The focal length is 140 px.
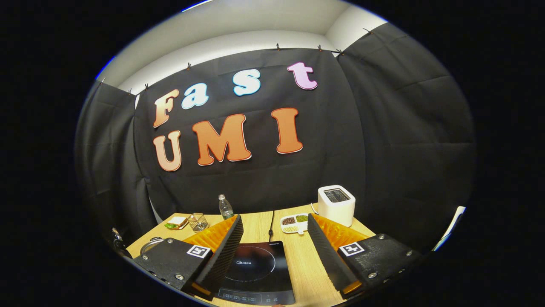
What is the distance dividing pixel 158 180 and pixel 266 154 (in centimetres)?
91.2

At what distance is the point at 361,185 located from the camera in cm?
83.4

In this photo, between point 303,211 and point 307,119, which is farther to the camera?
point 307,119

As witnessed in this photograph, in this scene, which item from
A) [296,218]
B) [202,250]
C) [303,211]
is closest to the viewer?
[202,250]

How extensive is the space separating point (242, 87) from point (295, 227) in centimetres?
97.8

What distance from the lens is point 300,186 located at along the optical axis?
83.1cm

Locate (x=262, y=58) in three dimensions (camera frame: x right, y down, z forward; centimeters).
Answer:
(-7.9, -87.4, 79.4)

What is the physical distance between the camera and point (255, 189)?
2.688 feet

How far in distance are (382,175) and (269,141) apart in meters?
0.80

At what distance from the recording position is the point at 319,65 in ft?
2.66

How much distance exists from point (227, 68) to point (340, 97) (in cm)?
88.1

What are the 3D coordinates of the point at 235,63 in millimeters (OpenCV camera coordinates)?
(-294, -823, 787)

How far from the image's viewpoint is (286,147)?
814 millimetres

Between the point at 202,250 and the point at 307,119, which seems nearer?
the point at 202,250

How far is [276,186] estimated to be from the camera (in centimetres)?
82.4

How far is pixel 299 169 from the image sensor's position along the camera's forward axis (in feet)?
2.71

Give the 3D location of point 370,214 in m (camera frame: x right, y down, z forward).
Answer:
(0.735, 0.489, 0.741)

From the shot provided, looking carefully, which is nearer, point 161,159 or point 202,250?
point 202,250

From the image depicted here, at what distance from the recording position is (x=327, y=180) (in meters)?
0.83

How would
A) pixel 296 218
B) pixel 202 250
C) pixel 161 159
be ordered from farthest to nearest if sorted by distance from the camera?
pixel 161 159 > pixel 296 218 > pixel 202 250

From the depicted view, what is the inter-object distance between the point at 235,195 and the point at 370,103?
1171 mm

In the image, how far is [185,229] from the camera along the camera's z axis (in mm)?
562

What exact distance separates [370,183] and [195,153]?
48.73 inches
